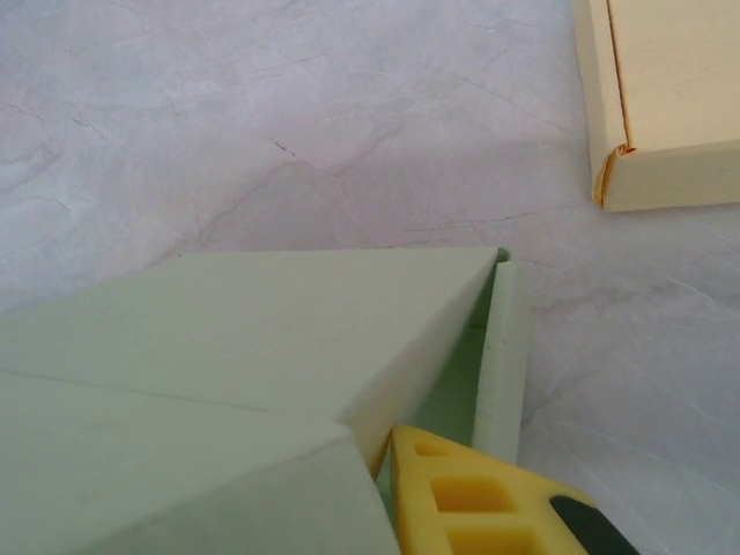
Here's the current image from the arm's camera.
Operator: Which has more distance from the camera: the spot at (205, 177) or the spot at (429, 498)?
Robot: The spot at (205, 177) sits farther back.
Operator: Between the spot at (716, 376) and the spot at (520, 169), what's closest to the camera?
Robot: The closer one is the spot at (716, 376).
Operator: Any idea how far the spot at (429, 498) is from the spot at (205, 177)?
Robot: They're about 243 mm apart.
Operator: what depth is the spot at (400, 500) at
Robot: Estimated at 63 mm.
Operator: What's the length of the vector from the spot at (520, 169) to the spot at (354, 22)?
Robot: Best guess: 140 mm.
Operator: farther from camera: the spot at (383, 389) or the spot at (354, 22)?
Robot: The spot at (354, 22) is the farther one.
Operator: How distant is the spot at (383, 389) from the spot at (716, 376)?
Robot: They're about 131 mm apart.
